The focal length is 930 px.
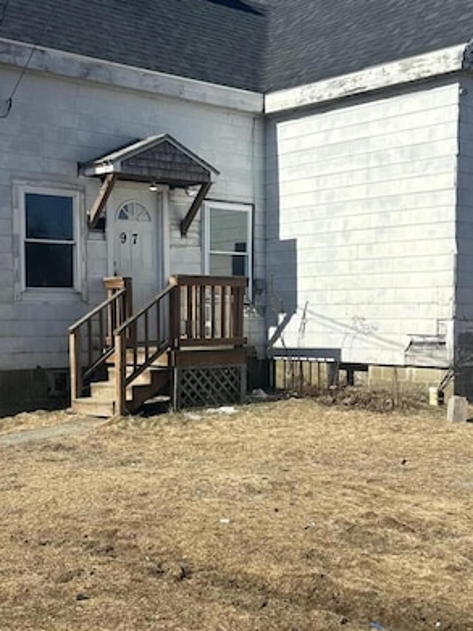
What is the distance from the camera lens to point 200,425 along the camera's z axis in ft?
38.2

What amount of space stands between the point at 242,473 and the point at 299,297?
7207 mm

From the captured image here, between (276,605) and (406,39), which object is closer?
(276,605)

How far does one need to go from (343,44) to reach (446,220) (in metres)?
4.16

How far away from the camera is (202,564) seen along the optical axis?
5.65 m

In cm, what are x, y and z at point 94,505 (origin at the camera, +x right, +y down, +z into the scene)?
(-111, 150, 726)

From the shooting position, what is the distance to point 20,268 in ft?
42.7

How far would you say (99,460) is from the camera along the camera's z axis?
30.8 ft

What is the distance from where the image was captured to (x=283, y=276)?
15.7 meters

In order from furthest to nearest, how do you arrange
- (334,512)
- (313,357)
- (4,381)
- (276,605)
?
(313,357) > (4,381) > (334,512) > (276,605)

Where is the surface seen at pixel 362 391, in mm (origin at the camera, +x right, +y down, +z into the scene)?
(1935, 1167, 14157)

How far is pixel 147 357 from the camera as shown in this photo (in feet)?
40.9

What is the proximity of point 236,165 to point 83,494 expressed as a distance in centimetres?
913

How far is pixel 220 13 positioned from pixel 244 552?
14582 millimetres

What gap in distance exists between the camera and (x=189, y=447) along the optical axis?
10.0 m

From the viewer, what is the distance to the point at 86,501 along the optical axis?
7427 millimetres

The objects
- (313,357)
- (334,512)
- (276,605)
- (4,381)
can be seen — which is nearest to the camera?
(276,605)

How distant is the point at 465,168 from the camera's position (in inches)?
527

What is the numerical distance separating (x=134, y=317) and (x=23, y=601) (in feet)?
23.4

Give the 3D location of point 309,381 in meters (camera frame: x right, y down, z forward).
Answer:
(1.19, 1.08, 15.04)

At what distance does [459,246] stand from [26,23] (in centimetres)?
702

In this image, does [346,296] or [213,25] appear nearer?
[346,296]

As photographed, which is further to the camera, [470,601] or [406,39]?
[406,39]
